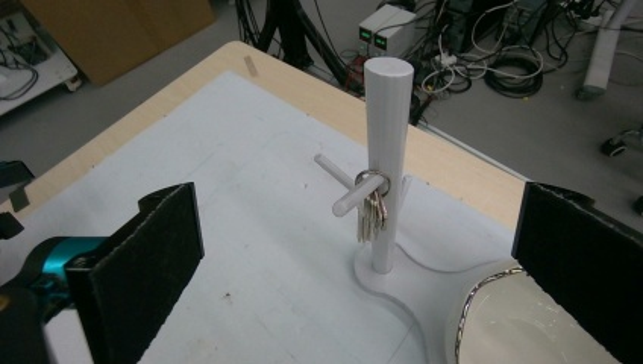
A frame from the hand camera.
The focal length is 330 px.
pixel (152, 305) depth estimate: 69 mm
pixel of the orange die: not in this picture
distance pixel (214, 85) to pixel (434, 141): 366 mm
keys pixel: (372, 211)
